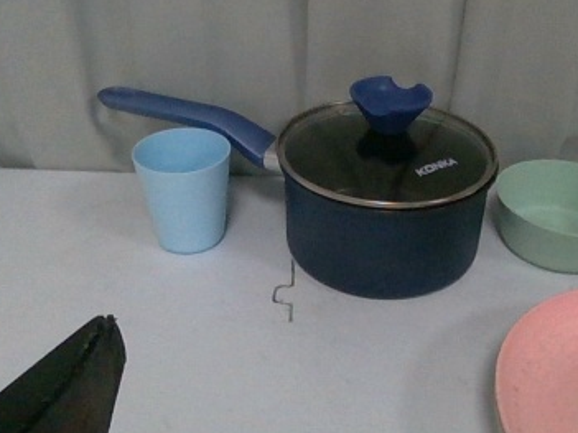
Operator: To put the light blue cup dead centre, is aiming the camera a bit more to the left the correct fix?
Robot: Yes.
Operator: Right or left: which direction should I push the light blue cup to close its gap with the photo's centre line?
Robot: Right.
